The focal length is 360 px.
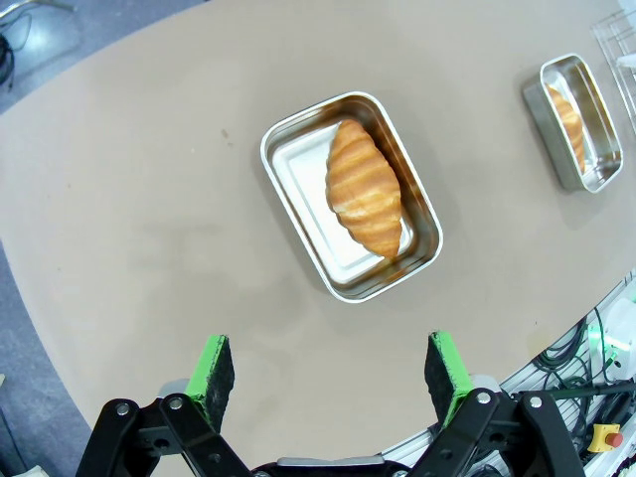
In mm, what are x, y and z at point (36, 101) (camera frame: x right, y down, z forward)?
(-345, -174, 321)

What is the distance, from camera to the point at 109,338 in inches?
13.86

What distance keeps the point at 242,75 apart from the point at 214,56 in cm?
4.2

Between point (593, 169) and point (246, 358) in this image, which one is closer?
point (246, 358)

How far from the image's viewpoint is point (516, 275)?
417 millimetres

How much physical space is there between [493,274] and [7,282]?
1.60 meters

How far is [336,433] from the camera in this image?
1.299ft

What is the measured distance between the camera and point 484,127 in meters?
0.40

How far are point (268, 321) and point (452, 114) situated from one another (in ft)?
1.05

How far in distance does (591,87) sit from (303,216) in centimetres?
45.3

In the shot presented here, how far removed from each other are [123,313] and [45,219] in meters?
0.15

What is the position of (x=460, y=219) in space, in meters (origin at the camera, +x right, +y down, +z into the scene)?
(0.168, -0.029, 0.401)

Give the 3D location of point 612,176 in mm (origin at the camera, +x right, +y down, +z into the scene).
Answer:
(409, -93, 375)

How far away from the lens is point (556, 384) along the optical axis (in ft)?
1.89

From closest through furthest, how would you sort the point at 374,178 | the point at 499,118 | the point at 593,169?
the point at 374,178 < the point at 499,118 < the point at 593,169

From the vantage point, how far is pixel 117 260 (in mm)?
350

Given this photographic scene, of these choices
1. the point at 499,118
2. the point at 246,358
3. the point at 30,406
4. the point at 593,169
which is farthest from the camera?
the point at 30,406

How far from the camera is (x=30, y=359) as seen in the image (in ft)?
3.53

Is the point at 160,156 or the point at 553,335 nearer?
the point at 160,156

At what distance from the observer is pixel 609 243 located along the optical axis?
1.463 ft

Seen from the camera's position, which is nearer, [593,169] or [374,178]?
[374,178]

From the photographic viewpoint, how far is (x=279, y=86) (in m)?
0.36

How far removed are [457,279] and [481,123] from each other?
19.5 centimetres
